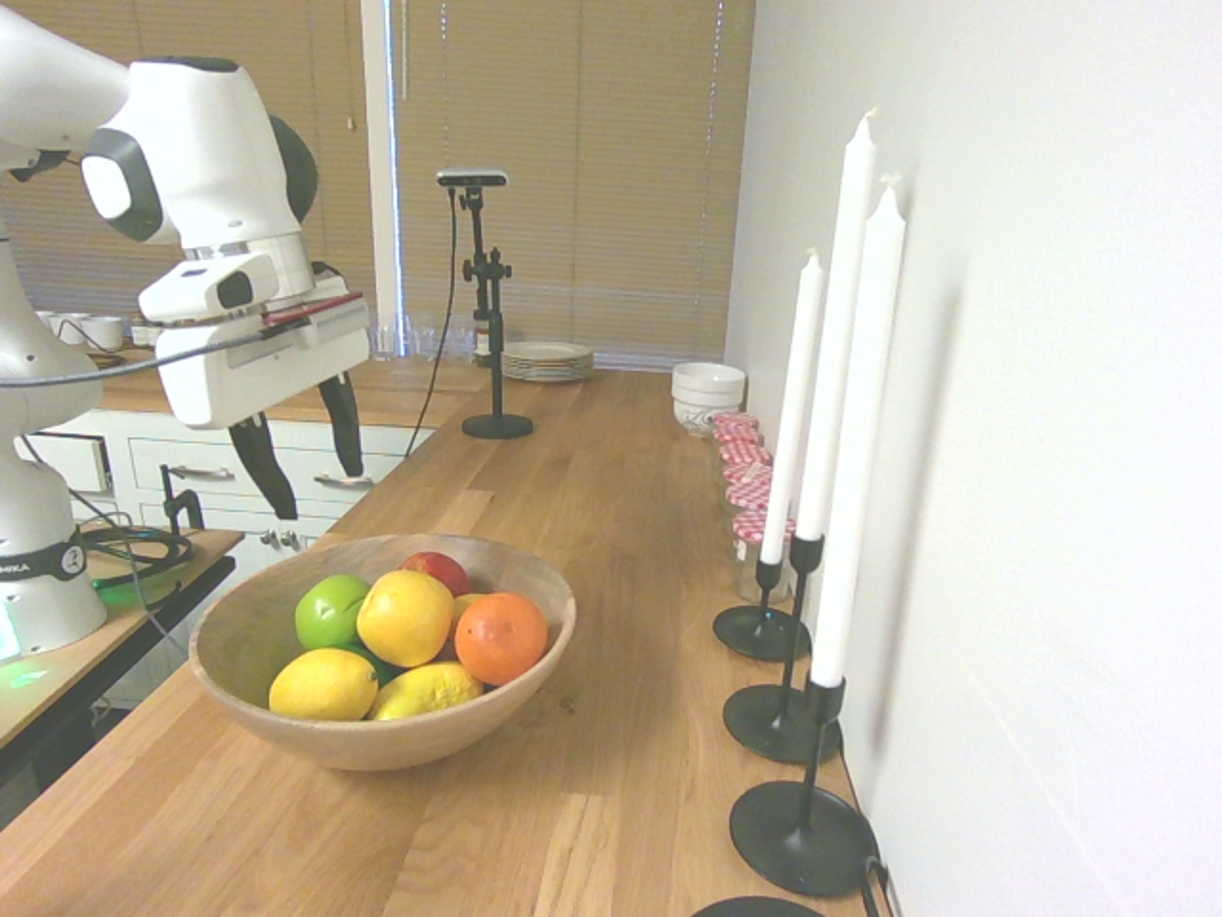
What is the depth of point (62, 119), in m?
0.675
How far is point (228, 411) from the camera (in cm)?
54.2
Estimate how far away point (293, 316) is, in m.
0.586
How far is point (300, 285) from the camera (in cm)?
57.5
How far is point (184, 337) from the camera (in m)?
0.519
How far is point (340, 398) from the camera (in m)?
0.666
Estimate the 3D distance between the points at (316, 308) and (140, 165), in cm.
15.3
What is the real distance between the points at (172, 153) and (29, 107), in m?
0.270
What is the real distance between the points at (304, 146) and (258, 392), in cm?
23.6
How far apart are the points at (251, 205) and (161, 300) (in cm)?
9.3
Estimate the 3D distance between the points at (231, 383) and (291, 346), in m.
0.068
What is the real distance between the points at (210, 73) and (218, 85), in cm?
0.8
